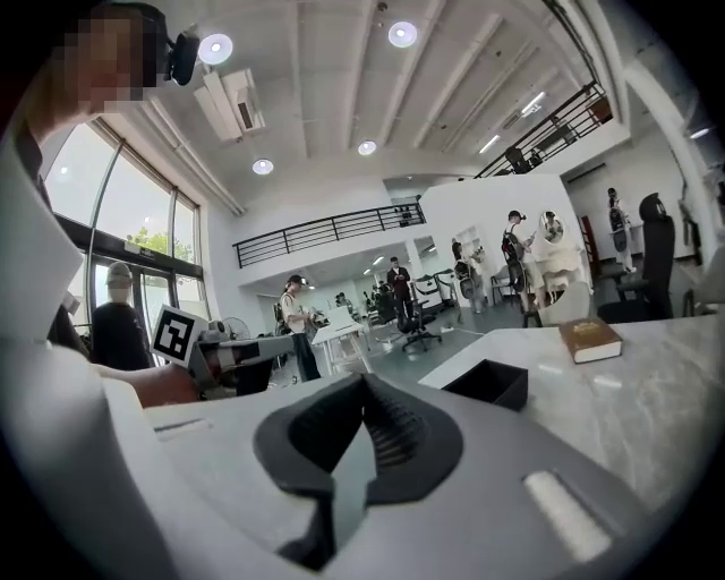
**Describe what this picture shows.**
A fisheye view over a black gripper shows a bright, high-ceilinged room with several people standing around, office chairs, and a marbled table holding a book and an open black box.

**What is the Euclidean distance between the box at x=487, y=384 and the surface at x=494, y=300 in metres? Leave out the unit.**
4.0

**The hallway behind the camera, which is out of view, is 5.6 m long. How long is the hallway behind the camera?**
The hallway behind the camera is 5.6 m long.

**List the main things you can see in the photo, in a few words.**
Gripper, open black box, book, table, chairs, people, railing, windows, ceiling lights

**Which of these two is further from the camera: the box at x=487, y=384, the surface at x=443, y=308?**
surface at x=443, y=308

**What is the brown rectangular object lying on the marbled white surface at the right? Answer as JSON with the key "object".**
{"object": "book"}

